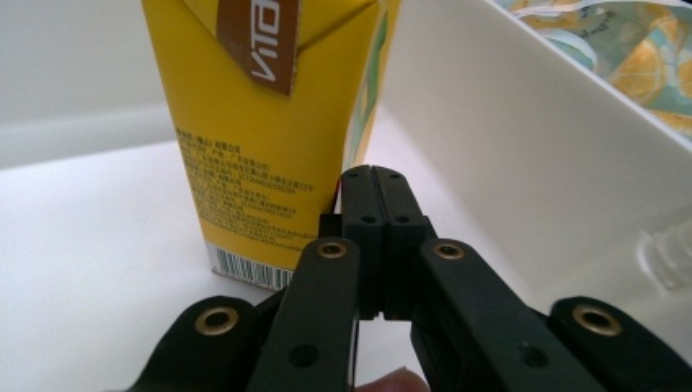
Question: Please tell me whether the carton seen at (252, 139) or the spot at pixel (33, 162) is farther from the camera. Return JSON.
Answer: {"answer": "spot at pixel (33, 162)"}

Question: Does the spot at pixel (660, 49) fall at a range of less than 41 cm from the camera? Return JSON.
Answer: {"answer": true}

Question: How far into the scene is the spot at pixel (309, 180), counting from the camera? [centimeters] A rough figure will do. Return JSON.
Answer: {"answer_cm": 9}

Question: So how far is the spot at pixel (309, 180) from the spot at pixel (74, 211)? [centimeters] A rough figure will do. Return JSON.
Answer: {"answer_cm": 11}

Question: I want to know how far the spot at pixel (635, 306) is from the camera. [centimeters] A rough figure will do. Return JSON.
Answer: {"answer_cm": 10}

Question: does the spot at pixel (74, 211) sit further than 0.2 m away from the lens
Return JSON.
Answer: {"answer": false}

